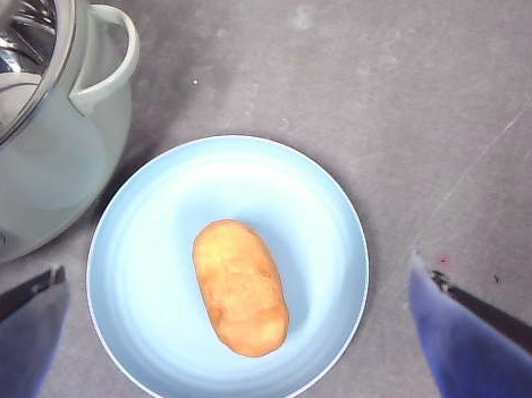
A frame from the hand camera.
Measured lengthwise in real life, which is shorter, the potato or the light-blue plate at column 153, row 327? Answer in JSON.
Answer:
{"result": "potato"}
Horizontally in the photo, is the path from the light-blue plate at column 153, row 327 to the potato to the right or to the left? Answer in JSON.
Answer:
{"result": "right"}
